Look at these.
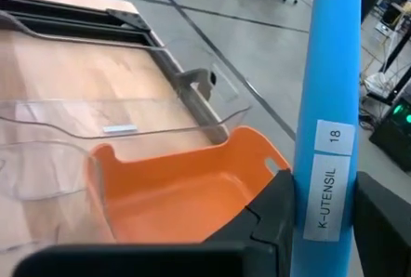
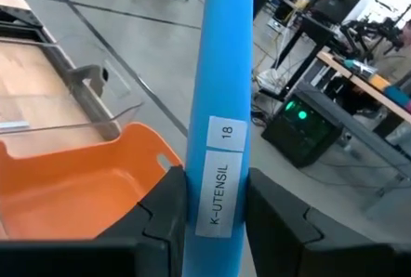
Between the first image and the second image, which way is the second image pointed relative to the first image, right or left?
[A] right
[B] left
A
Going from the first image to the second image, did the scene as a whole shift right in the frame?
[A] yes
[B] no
B
